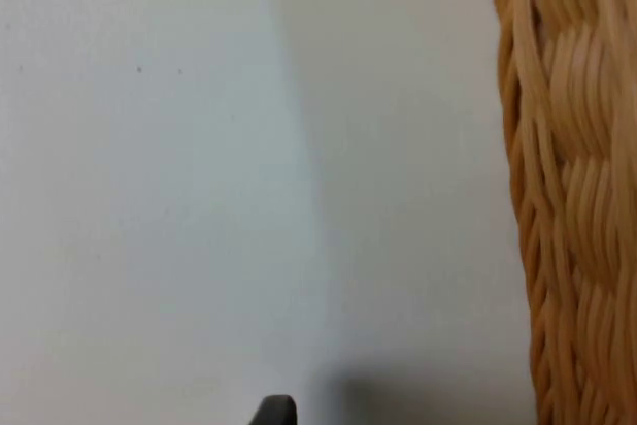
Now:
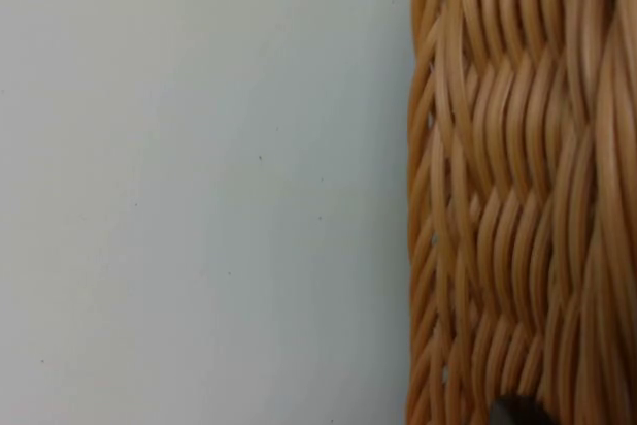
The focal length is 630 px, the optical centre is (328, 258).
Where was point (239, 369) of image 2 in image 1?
out of view
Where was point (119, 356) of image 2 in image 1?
out of view
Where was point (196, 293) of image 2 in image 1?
out of view
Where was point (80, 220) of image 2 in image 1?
out of view
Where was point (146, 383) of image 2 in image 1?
out of view
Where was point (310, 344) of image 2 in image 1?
out of view
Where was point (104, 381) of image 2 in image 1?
out of view
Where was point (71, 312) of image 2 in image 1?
out of view
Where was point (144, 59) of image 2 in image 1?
out of view
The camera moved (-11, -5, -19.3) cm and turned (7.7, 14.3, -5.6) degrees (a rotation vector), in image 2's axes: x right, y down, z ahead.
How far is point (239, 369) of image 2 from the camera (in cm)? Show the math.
In image 1: out of view, so can't triangulate
Depth by eye ~ 25.3 cm
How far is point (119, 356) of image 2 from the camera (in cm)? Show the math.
In image 1: out of view, so can't triangulate
Depth by eye ~ 22.5 cm
